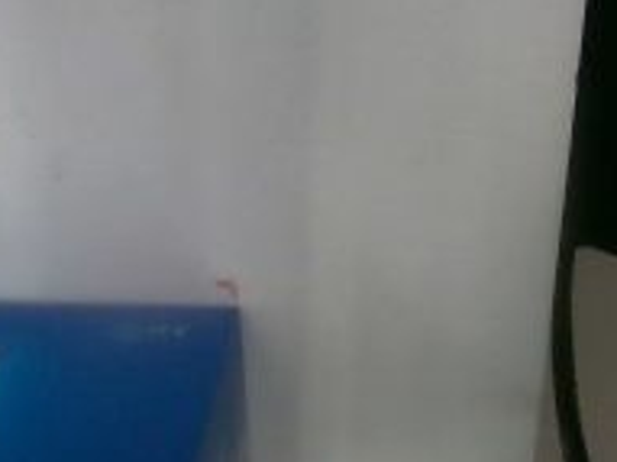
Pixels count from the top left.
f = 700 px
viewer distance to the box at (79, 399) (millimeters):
249
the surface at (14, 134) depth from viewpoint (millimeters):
305
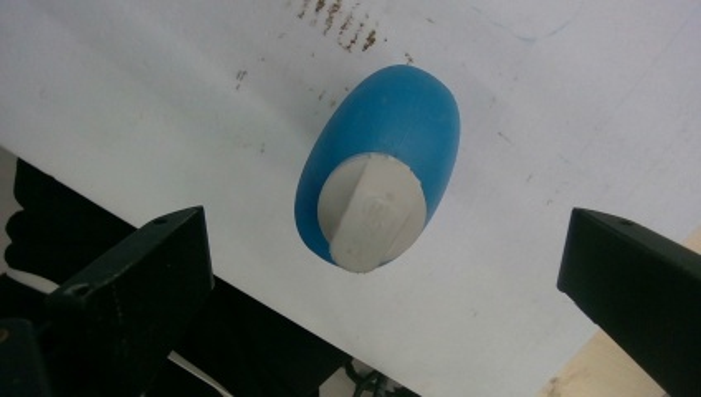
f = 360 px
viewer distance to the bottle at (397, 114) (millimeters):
124
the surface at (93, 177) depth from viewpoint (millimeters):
305
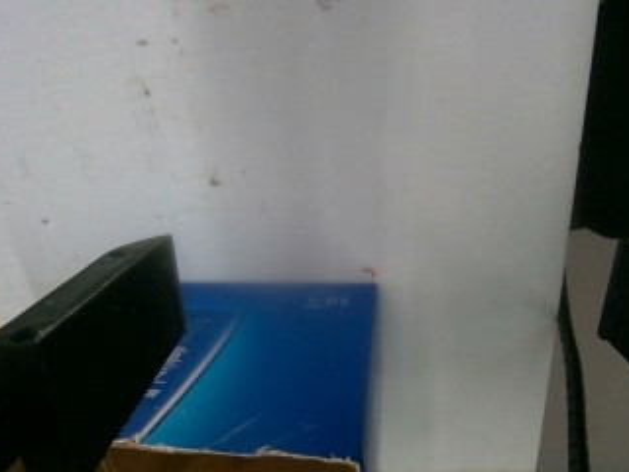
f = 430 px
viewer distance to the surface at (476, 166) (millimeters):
286
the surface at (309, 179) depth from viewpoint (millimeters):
311
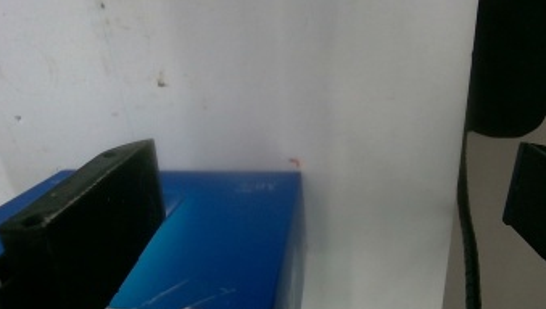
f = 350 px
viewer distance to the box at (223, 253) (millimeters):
231
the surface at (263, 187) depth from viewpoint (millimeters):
303
